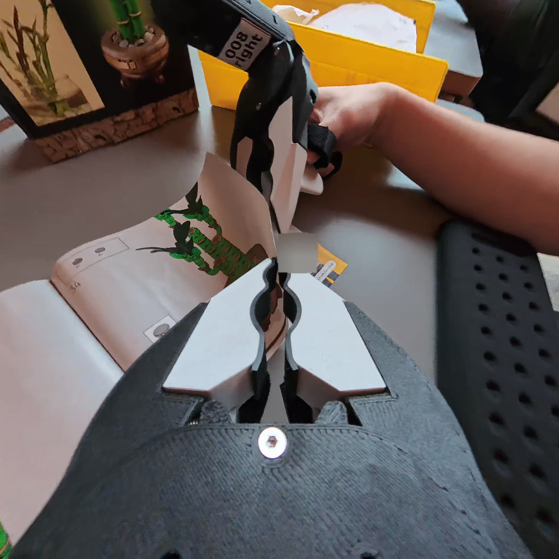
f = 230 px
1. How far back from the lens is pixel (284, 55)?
183 millimetres
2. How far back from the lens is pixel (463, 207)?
253 millimetres
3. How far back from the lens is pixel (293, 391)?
76 millimetres
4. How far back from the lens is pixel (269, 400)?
168 millimetres
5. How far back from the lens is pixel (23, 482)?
133 millimetres
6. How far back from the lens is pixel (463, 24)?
586 millimetres
